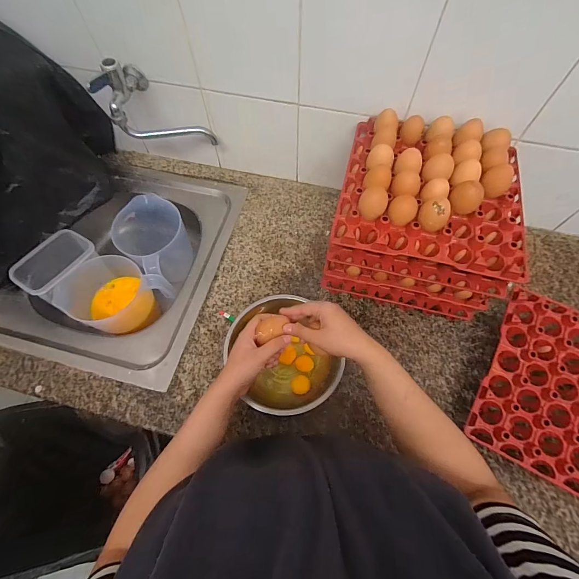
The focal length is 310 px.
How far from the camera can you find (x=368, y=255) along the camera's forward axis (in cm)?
52.0

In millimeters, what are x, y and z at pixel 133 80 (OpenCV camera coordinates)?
(-317, -425, 627)

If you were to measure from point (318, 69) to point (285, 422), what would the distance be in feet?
2.05

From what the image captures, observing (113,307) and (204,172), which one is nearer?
(113,307)

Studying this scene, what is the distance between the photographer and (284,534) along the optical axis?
22.2cm

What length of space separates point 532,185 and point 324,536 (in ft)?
2.47

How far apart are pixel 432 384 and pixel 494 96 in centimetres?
50.2

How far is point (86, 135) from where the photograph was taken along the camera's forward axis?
73.9 centimetres

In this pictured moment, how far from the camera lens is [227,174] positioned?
79.5cm

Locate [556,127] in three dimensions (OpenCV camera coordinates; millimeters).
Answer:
(446, -270, 516)

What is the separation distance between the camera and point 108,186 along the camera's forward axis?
0.68 metres

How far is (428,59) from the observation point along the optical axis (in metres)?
0.49

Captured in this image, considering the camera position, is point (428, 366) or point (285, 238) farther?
point (285, 238)

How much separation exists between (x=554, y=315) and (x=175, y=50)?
84.2 centimetres

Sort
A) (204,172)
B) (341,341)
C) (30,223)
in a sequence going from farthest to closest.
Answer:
(204,172) > (30,223) > (341,341)

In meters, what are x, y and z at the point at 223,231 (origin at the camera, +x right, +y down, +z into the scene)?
(-0.156, -0.135, 0.724)

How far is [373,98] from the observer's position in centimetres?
56.8

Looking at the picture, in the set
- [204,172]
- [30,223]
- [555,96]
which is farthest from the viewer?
[204,172]

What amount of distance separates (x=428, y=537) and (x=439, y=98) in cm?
61.4

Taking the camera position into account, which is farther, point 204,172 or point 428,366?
point 204,172

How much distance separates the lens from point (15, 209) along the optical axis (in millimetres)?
603

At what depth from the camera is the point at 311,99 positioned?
0.59 m

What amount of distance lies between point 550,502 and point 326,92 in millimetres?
786
